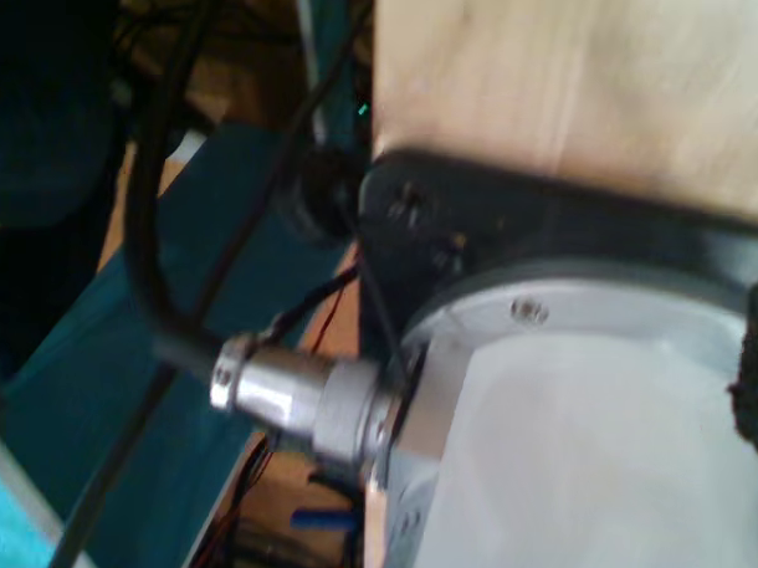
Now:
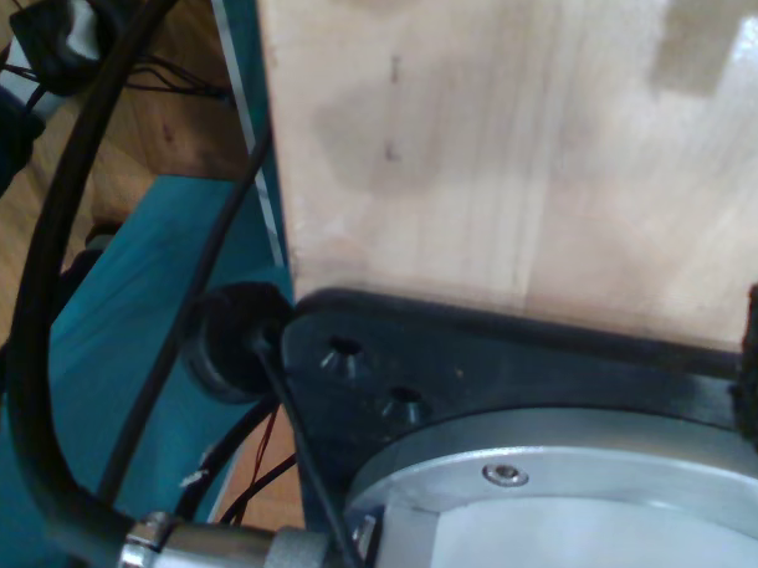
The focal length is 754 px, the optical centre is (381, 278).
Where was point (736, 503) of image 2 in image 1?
[720, 345]
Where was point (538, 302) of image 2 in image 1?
[570, 165]
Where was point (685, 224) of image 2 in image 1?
[692, 92]
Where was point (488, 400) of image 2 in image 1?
[523, 251]
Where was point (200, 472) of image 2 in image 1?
[273, 329]
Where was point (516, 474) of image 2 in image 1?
[539, 310]
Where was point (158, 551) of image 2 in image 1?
[247, 359]
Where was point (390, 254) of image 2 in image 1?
[454, 114]
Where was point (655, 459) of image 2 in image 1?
[655, 299]
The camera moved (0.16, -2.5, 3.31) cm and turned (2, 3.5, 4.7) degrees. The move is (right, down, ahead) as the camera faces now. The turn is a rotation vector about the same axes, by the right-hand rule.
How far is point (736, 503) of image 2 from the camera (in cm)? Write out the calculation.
Match in image 1: (720, 345)
Lens distortion: small
Corrected for the turn = (720, 345) rotated by (-2, -3.5, -4.7) degrees = (672, 344)
Disparity in y = 344 - 503 = -159 px
Pixels from centre = 344 - 278 = 66 px
Depth = (focal length × move down - pixels from centre × move ahead) / disparity = (754 × (-2.5) - 66 × 3.31) / (-159) = (-1885 - 218.46) / (-159) = -2103.46 / (-159) = 13.2 cm
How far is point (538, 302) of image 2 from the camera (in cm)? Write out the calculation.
Match in image 1: (570, 165)
Lens distortion: small
Corrected for the turn = (570, 165) rotated by (-2, -3.5, -4.7) degrees = (512, 180)
Disparity in y = 180 - 302 = -122 px
Pixels from centre = 180 - 278 = -98 px
Depth = (focal length × move down - pixels from centre × move ahead) / disparity = (754 × (-2.5) - (-98) × 3.31) / (-122) = (-1885 - (-324.38)) / (-122) = -1560.62 / (-122) = 12.8 cm
